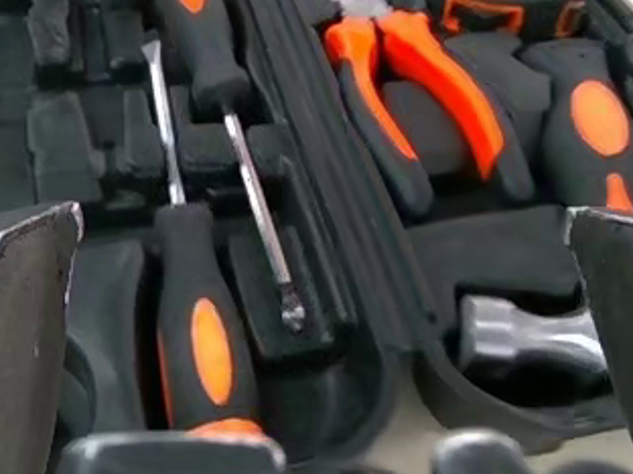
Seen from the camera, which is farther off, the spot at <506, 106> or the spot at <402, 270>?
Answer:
The spot at <506, 106>
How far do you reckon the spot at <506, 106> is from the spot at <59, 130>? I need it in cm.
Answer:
15.5 centimeters
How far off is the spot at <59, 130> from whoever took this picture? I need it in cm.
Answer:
25.8 centimeters
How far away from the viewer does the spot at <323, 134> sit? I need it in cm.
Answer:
26.6 centimeters
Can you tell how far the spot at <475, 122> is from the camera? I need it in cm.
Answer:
27.8 centimeters
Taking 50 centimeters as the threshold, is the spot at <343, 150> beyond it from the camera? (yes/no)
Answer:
No
